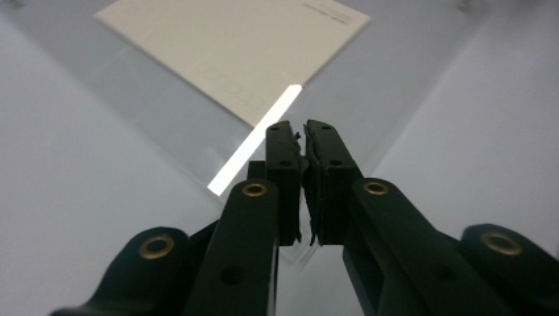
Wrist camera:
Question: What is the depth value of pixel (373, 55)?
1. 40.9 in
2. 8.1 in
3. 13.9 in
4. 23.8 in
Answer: 2.

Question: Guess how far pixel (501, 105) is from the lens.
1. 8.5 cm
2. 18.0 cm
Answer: 2.

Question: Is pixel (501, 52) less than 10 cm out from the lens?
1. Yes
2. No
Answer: 2.

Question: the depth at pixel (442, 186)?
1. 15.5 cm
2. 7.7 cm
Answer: 1.

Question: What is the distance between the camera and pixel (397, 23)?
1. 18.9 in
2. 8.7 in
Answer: 2.

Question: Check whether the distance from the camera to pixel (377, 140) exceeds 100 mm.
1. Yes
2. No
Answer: 1.

